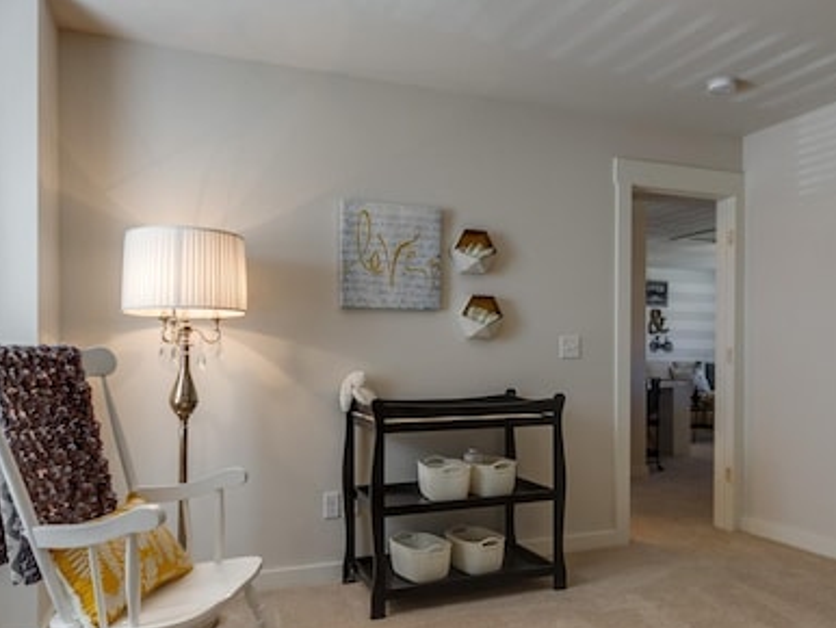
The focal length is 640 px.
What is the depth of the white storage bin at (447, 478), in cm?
268.2
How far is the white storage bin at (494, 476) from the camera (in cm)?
275.6
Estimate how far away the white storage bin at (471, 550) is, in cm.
271.9
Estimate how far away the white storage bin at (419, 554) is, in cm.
260.5
